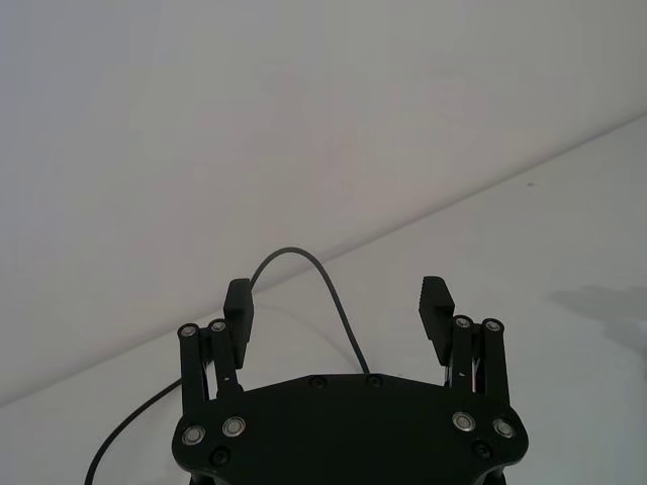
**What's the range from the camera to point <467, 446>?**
Approximately 3.6 in.

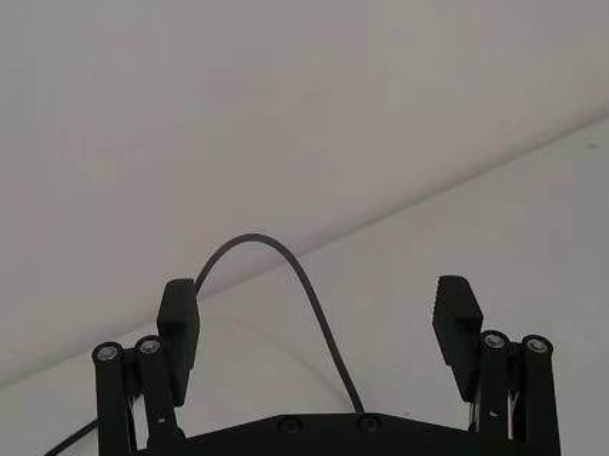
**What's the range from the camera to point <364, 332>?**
Approximately 15.8 in.

